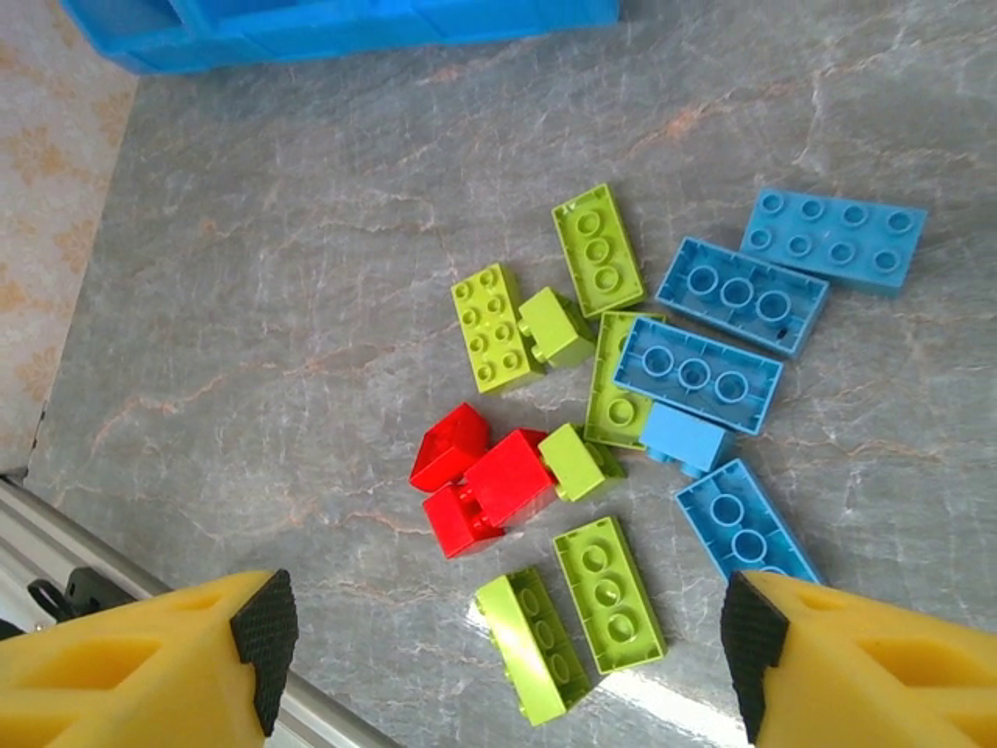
Q: If the studs-up brick seen at 857,242 were pushed to the left in the image, would it end up nearer the photo's centre?
A: yes
Q: If this photo were flipped top-to-bottom, would the studs-up brick seen at 857,242 appear to the right or left of the lime brick seen at 486,296?
A: right
Q: In the horizontal range covered by the lime brick seen at 486,296 and the light blue brick seen at 764,303, is the light blue brick seen at 764,303 at the right or left end?
A: right
Q: To tow the light blue brick seen at 764,303 further from the centre of the photo, which side of it should the rope be tied to, right or left?
A: right
